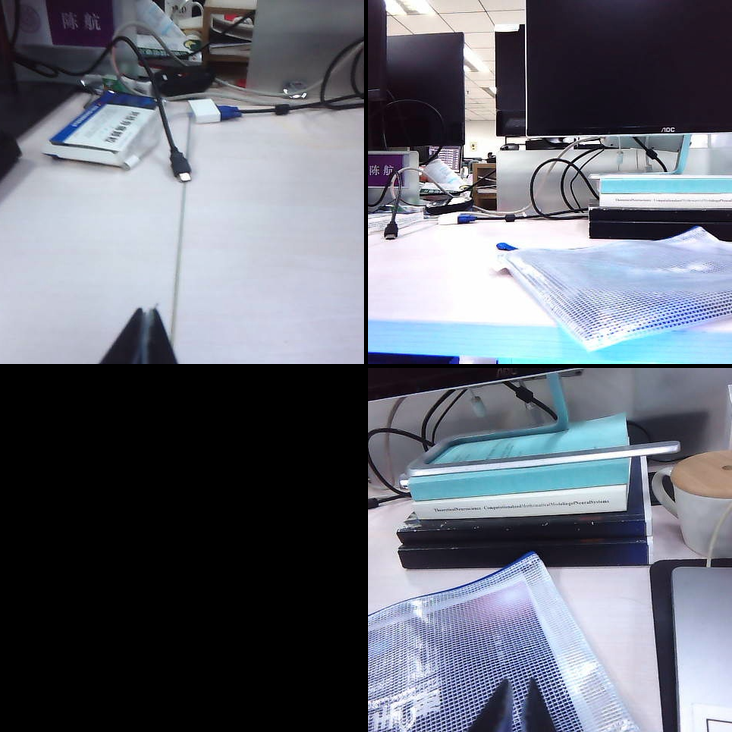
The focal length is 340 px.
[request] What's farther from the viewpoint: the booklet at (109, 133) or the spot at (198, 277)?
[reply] The booklet at (109, 133).
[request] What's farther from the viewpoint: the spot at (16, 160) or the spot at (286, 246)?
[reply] The spot at (16, 160).
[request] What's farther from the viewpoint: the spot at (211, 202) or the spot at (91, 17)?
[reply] The spot at (91, 17).
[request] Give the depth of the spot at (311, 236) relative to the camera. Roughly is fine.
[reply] 33 cm.
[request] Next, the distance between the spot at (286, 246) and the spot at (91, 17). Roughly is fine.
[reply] 49 cm.
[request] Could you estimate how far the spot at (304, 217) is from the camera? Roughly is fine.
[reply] 35 cm.
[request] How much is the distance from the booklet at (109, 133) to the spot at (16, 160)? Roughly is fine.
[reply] 11 cm.
